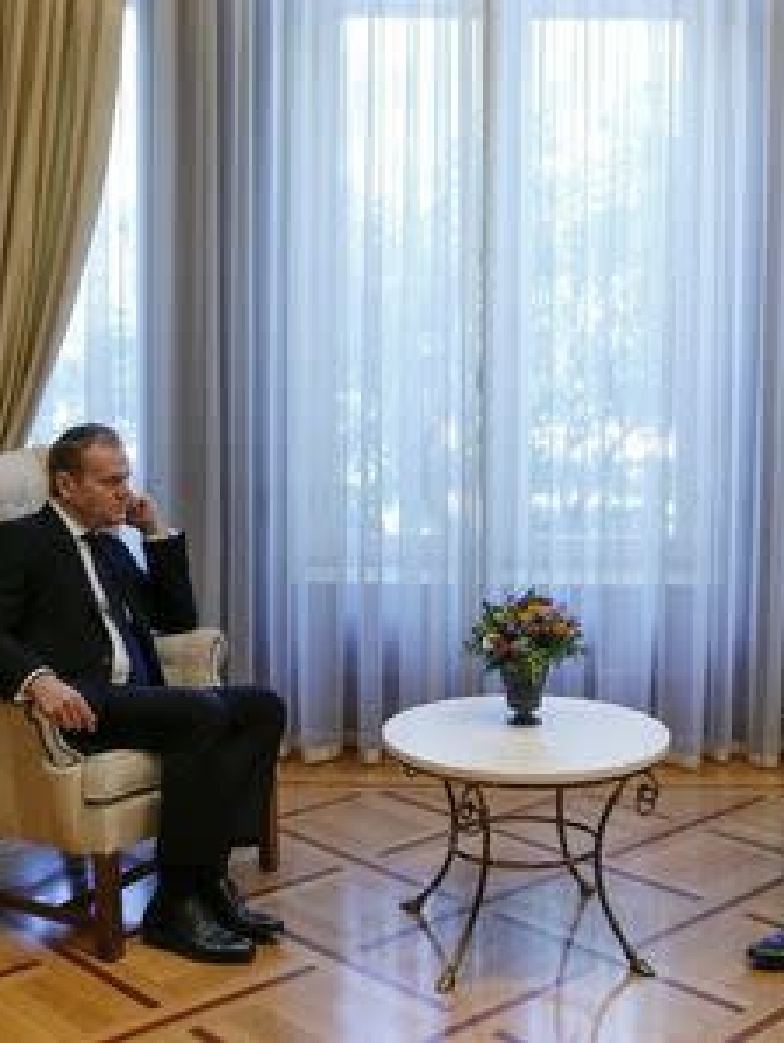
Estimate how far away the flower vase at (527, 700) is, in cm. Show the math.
Opposite edges: (524, 669), (524, 725)
Physical span ≈ 11.3 cm
Span in pixels = 725 − 669 = 56 px
Focal length ≈ 1650 px
Distance from the camera = focal length × physical span ÷ span in pixels = 1650 × 11.3 ÷ 56 = 332.9 cm
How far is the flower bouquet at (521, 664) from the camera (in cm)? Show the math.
Opposite edges: (576, 617), (510, 721)
Physical span ≈ 24.8 cm
Span in pixels = √((576 − 510)² + (721 − 617)²) = 123 px
Distance from the camera = focal length × physical span ÷ span in pixels = 1650 × 24.8 ÷ 123 = 332.7 cm
